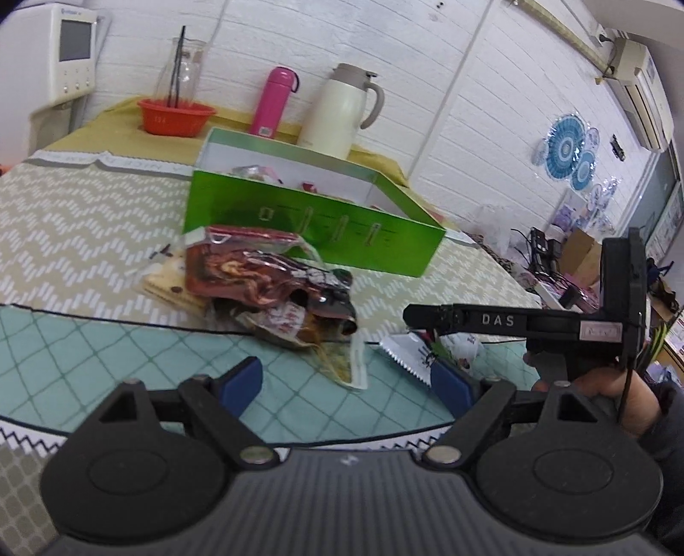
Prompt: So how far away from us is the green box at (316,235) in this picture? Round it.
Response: 0.31 m

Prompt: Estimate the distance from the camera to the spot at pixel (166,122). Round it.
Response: 0.49 m

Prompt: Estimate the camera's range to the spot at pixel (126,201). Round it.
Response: 0.27 m

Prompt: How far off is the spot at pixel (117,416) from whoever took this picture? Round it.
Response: 0.07 m

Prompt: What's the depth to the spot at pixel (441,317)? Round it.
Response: 0.23 m

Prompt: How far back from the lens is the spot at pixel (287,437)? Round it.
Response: 0.16 m

